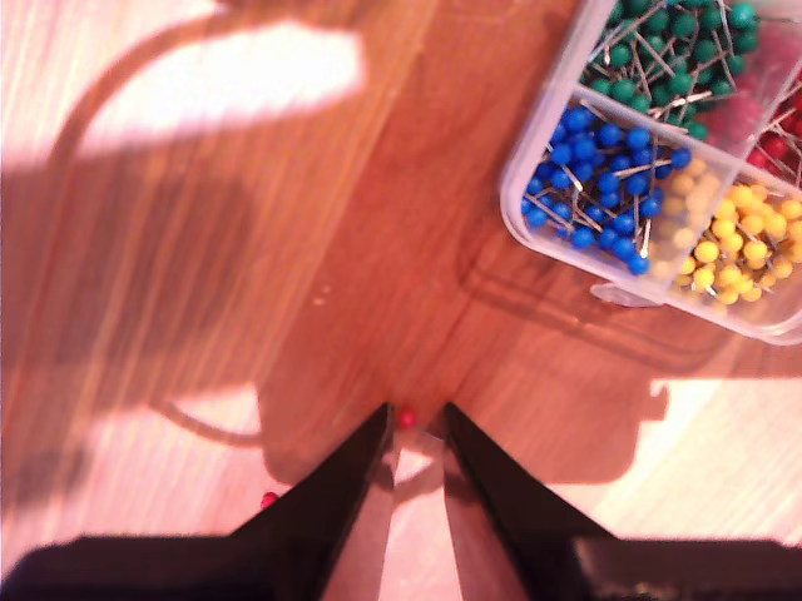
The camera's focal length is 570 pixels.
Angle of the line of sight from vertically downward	20°
